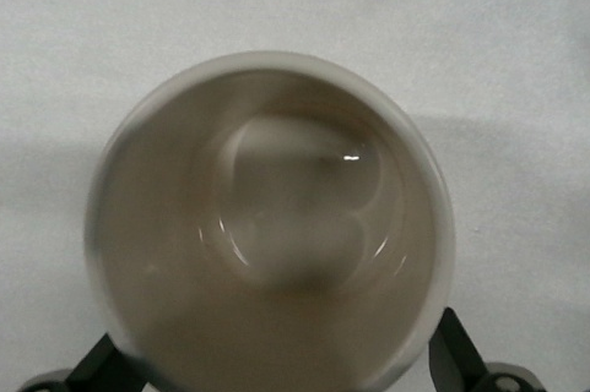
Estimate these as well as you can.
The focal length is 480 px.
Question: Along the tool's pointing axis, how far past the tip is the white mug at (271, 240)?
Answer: 1.2 inches.

